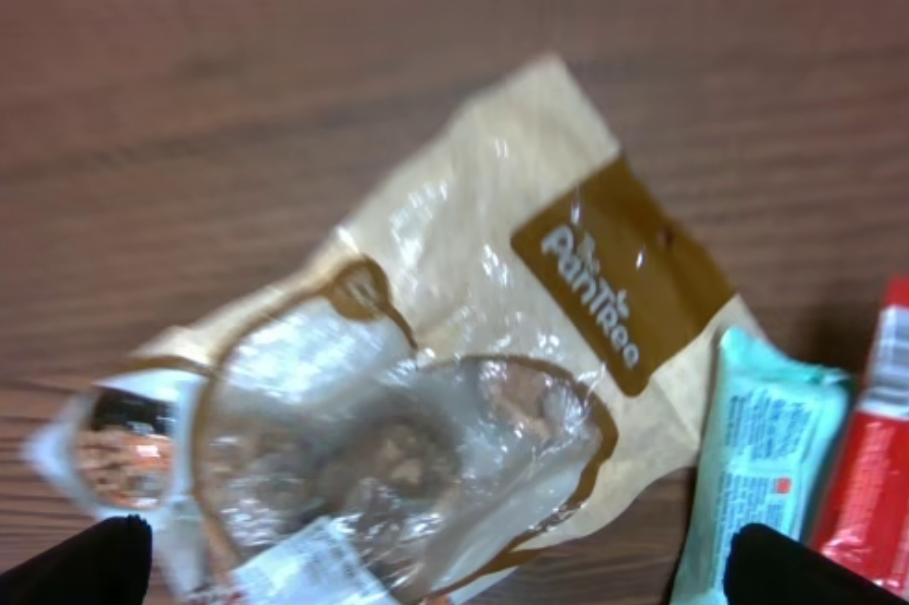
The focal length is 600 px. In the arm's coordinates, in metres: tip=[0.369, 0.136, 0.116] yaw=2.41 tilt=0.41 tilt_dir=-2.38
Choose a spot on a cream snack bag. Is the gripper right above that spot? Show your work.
Cream snack bag: at (423, 409)
Spot straight below the gripper: (433, 429)
Gap right in the image ≈ -0.003 m
Gap up in the image ≈ 0.007 m
Image right, in the arm's axes = (cos(yaw), sin(yaw)) = (cos(2.41), sin(2.41)) = (-0.744, 0.668)
Image up, in the arm's axes = (-sin(yaw), cos(yaw)) = (-0.668, -0.744)
Move = gap right × image right + gap up × image up = -0.003 × (-0.744, 0.668) + 0.007 × (-0.668, -0.744) = (-0.002, -0.007) m
Goal = tip + move = (0.369, 0.136) + (-0.002, -0.007) = (0.367, 0.129) m
Length of the move = √((-0.002)² + (-0.007)²) = 0.007 m
Lined up (within 0.02 m)? 0.007 < 0.02, so yes
